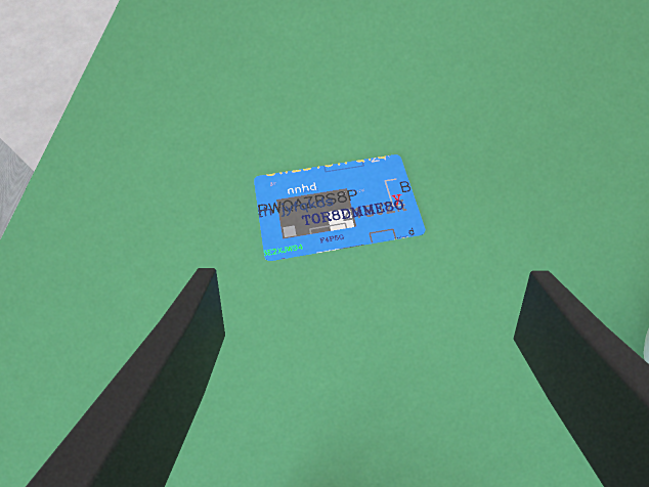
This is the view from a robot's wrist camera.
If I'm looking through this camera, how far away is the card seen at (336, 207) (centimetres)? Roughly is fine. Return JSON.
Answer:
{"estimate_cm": 23}
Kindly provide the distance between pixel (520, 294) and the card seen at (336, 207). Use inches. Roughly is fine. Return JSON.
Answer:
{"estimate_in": 4}
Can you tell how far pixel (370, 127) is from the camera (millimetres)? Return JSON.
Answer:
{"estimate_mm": 258}
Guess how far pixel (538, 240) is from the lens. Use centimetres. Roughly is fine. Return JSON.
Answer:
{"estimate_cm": 22}
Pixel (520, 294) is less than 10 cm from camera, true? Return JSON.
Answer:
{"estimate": false}
